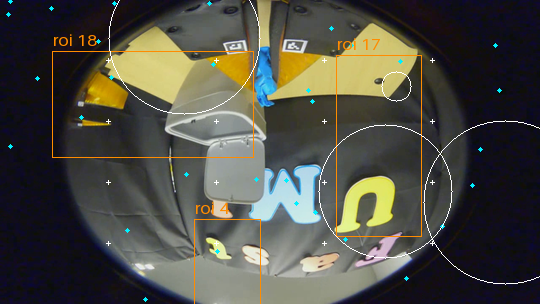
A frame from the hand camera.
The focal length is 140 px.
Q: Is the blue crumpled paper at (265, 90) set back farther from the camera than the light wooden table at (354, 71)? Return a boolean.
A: false
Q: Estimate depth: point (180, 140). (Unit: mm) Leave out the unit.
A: 886
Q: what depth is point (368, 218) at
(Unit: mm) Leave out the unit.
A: 500
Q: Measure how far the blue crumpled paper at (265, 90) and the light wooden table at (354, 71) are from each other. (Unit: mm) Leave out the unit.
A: 502
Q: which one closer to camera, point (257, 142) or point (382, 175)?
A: point (257, 142)
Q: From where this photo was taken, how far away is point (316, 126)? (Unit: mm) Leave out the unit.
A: 634
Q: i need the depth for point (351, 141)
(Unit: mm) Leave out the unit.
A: 578
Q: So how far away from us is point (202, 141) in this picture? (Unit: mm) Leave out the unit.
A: 406
